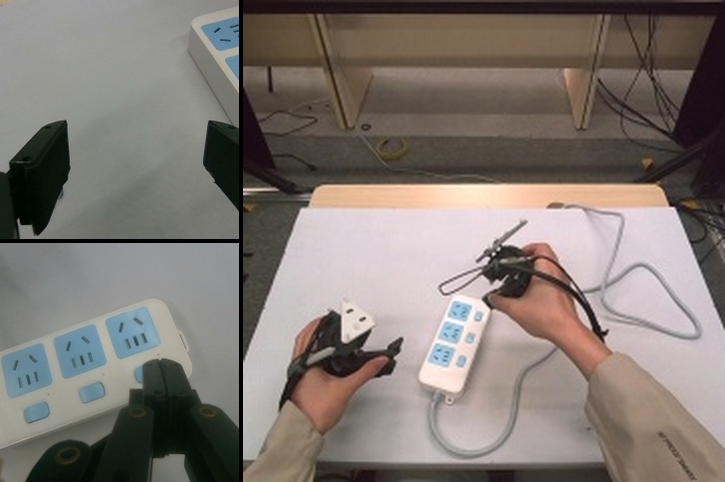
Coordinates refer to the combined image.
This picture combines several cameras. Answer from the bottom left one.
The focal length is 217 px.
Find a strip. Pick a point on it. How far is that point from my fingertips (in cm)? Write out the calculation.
Where the fingertips would meet: at (158, 375), depth ≈ 11.2 cm
Strip: at (65, 377), depth ≈ 15.6 cm
Forward = object depth - fingertip depth = 15.6 - 11.2 = 4.4 cm
Right of the fingertips ≈ -6.4 cm
Down from the fingertips ≈ 0.5 cm
Straight-line distance = √(forward² + right² + down²) = √(4.4² + (-6.4)² + 0.5²) = 7.8 cm
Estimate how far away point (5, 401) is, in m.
0.154
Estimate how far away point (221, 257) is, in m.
0.205
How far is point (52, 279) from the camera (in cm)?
20.9
